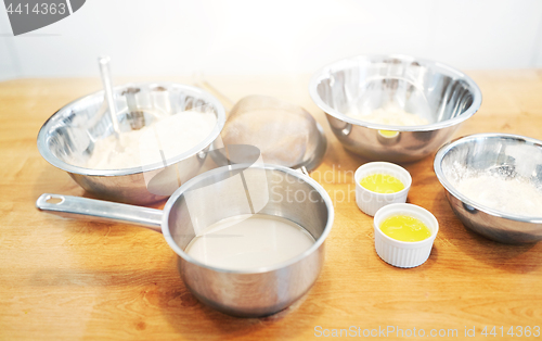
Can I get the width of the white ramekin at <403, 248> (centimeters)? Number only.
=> 6.2
